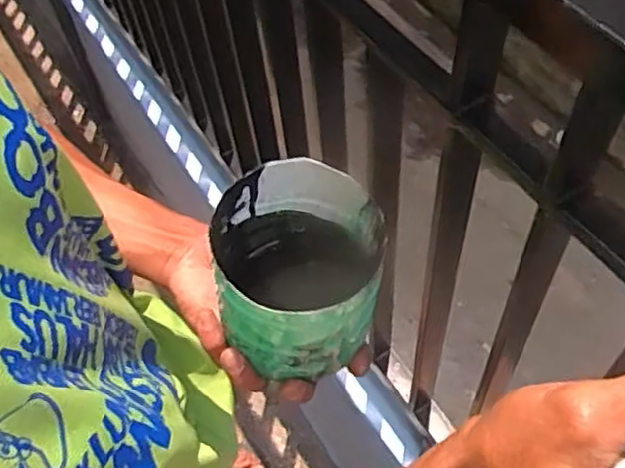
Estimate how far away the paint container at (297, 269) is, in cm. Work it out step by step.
Edges: (297, 157), (297, 379)
Actual span ≈ 13.6 cm
Span in the image = 379 - 157 = 222 px
Focal length ≈ 660 px
Depth = focal length · actual span / span in the image = 660 · 13.6 / 222 = 40.4 cm
